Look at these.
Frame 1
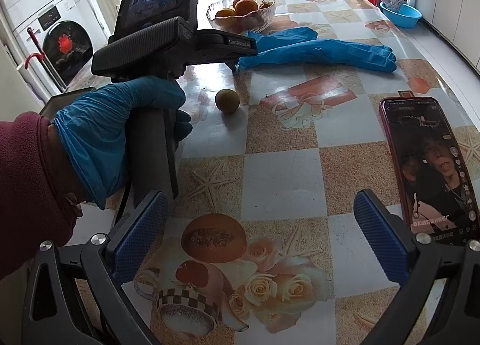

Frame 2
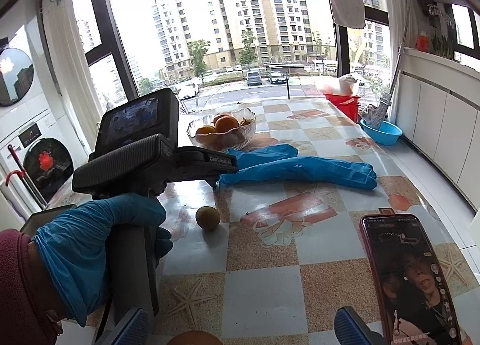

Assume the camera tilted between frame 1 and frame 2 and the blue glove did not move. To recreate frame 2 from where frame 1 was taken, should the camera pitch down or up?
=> Up
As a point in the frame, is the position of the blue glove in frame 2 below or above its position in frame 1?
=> Below
